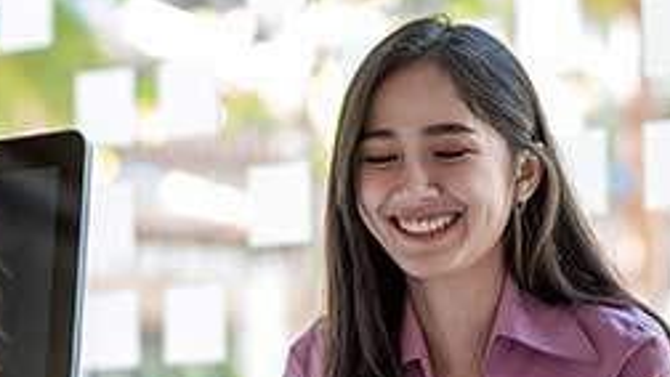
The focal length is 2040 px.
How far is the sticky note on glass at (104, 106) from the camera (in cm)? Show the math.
Endpoints: (105, 67), (104, 146)
Physical size: about 15.2 cm
Apparent size = sqrt((105 - 104)^2 + (146 - 67)^2) = 79 px
Depth = focal length * physical size / apparent size = 2040 * 15.2 / 79 = 392.5 cm
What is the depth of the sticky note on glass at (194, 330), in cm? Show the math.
Endpoints: (193, 284), (193, 366)
Physical size: about 15.3 cm
Apparent size = 366 - 284 = 82 px
Depth = focal length * physical size / apparent size = 2040 * 15.3 / 82 = 380.6 cm
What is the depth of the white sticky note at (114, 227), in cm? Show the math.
Endpoints: (111, 181), (111, 271)
Physical size: about 17.2 cm
Apparent size = 271 - 181 = 90 px
Depth = focal length * physical size / apparent size = 2040 * 17.2 / 90 = 389.9 cm
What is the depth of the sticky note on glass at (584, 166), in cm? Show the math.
Endpoints: (585, 127), (590, 216)
Physical size: about 14.2 cm
Apparent size = sqrt((590 - 585)^2 + (216 - 127)^2) = 89 px
Depth = focal length * physical size / apparent size = 2040 * 14.2 / 89 = 325.5 cm
